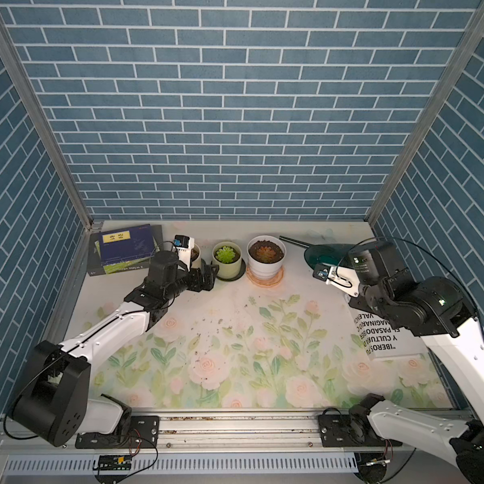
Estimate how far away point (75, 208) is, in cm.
117.9
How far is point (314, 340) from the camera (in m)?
0.916
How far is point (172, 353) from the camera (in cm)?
88.4
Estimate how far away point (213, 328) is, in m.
0.937
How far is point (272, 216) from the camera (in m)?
1.270
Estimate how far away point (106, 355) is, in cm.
51.0
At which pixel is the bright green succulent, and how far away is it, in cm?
(226, 254), 100.7 cm
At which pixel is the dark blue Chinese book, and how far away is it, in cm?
(118, 245), 105.0 cm
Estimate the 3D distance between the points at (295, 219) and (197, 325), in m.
0.648
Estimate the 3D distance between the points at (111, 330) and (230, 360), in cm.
45.6
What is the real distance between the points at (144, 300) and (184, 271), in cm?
15.7
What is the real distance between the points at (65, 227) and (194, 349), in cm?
66.2
